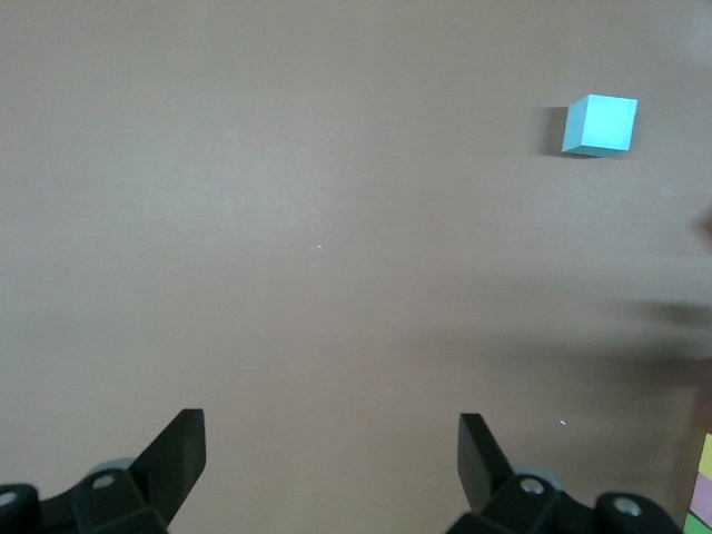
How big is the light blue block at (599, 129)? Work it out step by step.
Actual span ≈ 7.4 cm
Edges: (596, 156), (603, 95)
Span in pixels = √((603 - 596)² + (156 - 95)²) = 61 px
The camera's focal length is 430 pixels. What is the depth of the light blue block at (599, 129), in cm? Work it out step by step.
Depth = focal length × actual span / span in pixels = 430 × 7.4 / 61 = 52.2 cm
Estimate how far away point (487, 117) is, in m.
0.588
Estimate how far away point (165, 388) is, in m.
0.646
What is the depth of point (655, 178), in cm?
58.8
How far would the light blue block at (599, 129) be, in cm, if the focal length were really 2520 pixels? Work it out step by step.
Depth = focal length × actual span / span in pixels = 2520 × 7.4 / 61 = 305.7 cm
